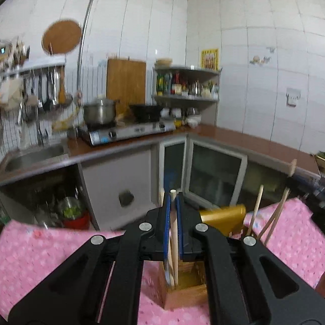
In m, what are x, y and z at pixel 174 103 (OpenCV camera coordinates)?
(0.130, -0.696, 1.748)

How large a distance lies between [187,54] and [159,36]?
1.601ft

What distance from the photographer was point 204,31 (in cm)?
136.5

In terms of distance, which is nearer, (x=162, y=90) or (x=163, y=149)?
(x=163, y=149)

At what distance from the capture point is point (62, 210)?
92.0 cm

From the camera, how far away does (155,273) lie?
24.6 cm

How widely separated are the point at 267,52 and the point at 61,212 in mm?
2284

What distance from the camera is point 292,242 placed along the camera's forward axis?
26.6 cm

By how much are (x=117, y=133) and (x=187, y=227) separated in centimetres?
94.9

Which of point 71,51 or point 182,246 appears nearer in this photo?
point 182,246

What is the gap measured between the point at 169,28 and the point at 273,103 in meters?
1.50

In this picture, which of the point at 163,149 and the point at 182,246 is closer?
the point at 182,246

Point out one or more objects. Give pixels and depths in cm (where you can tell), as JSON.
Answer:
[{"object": "pink floral tabletop", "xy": [48, 253]}, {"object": "square wooden utensil holder", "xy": [185, 290], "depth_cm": 12.4}]

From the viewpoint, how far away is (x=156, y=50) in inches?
55.63

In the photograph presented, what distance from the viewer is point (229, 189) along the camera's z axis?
3.774 feet

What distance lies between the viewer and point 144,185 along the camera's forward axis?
4.151 ft

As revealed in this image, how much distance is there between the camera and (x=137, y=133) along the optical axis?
1.05m

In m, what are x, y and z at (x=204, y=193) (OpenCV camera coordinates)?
(0.385, 0.294, 1.384)
